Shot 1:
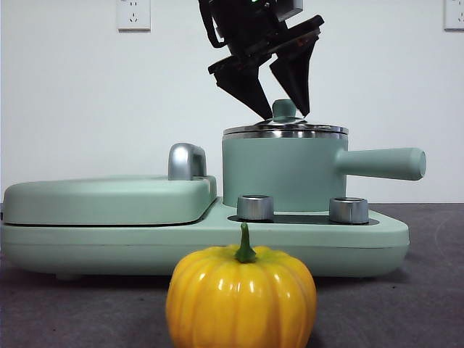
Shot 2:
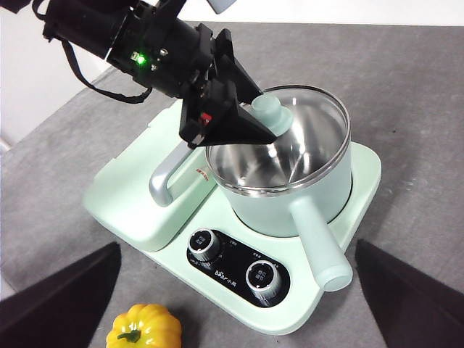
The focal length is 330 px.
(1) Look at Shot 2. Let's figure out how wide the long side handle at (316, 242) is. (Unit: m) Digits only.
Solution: 0.029
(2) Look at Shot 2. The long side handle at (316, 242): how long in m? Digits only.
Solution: 0.087
